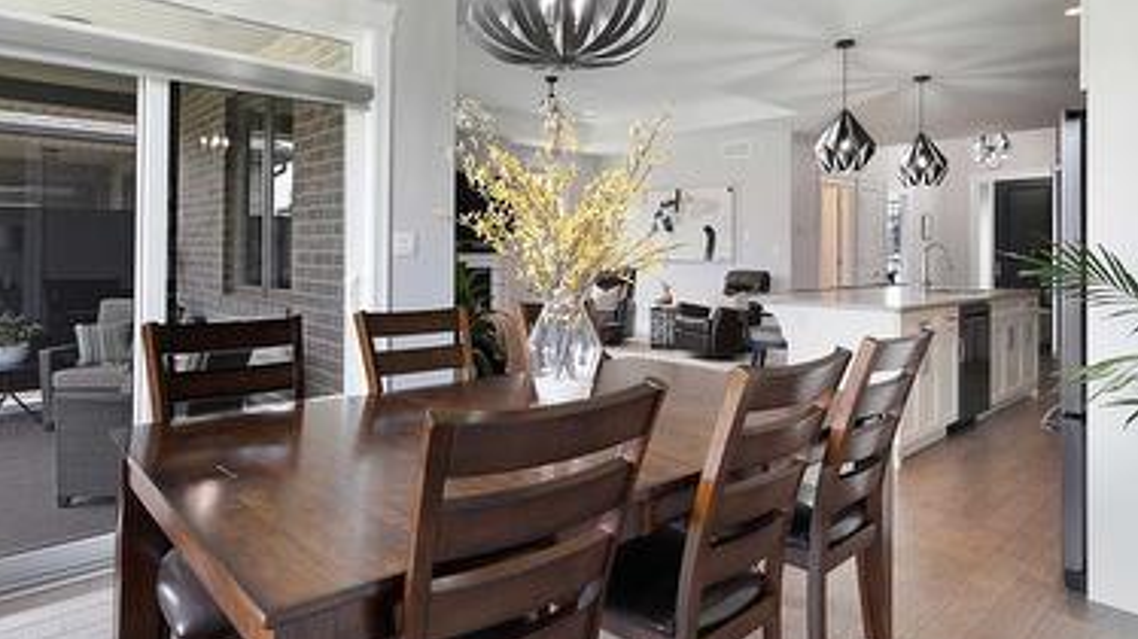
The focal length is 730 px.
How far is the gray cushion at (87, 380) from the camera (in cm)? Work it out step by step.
Edge pixels: (52, 377), (131, 379)
True size ≈ 31.1 cm
Apparent size = sqrt((131 - 52)^2 + (379 - 377)^2) = 79 px
Distance = focal length * true size / apparent size = 730 * 31.1 / 79 = 287.4 cm
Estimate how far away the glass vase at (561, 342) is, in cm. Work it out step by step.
Edge pixels: (566, 292), (565, 402)
True size ≈ 31.2 cm
Apparent size = sqrt((566 - 565)^2 + (402 - 292)^2) = 110 px
Distance = focal length * true size / apparent size = 730 * 31.2 / 110 = 207.1 cm
